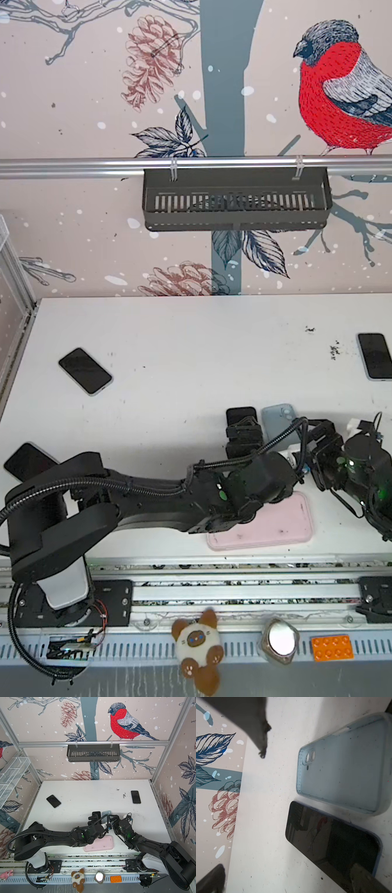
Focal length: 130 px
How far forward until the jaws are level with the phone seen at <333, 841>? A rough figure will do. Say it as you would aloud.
sixty-two millimetres
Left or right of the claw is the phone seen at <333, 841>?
right
